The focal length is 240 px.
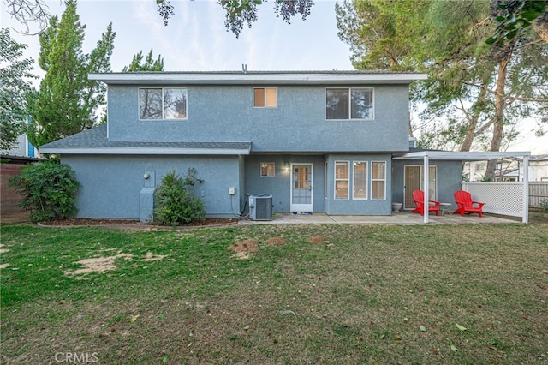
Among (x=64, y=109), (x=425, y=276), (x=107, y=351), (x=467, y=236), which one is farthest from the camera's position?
(x=64, y=109)

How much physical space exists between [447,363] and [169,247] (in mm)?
5210

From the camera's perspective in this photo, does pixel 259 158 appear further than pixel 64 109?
No

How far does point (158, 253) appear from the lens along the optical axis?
5219 mm

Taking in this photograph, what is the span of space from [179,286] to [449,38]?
527 inches

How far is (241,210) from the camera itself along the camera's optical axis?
955cm

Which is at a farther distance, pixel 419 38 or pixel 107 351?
pixel 419 38

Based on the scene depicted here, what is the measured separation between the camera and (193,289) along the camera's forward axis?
3.63 metres

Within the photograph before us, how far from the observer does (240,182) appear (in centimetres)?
914

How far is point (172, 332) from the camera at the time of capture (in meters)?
2.64

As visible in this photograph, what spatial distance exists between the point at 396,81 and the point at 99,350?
10372mm

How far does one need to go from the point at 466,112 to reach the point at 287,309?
1731 cm

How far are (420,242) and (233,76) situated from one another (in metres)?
7.82

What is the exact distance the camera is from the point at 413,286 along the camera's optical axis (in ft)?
12.5

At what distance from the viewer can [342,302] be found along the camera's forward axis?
131 inches

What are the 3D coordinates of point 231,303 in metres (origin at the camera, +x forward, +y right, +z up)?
(3.25, -0.56, -1.61)

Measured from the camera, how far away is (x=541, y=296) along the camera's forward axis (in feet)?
11.4

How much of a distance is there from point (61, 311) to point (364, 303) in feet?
12.6

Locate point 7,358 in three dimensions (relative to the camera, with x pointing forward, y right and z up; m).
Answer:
(2.25, -2.46, -1.62)

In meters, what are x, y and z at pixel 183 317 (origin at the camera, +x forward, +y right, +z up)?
(2.91, -1.07, -1.60)

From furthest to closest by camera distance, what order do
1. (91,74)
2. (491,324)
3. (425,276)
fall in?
1. (91,74)
2. (425,276)
3. (491,324)

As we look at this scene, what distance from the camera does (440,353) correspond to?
2.37 metres

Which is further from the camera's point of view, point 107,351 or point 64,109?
point 64,109
